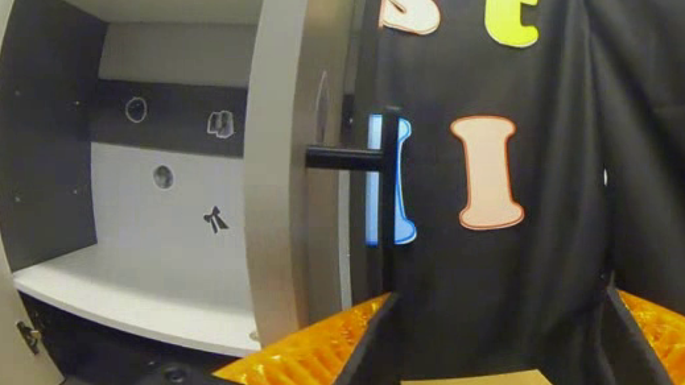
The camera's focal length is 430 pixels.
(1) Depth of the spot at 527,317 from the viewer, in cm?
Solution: The depth is 93.8 cm.
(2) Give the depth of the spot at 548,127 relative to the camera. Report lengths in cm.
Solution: 95.2 cm from the camera.
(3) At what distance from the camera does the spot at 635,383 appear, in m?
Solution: I'd say 0.093 m.
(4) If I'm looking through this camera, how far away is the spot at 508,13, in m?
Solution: Roughly 0.960 m.
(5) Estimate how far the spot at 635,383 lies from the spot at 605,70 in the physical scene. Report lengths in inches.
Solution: Looks like 42.4 in.
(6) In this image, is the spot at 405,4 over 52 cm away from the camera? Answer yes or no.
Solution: yes
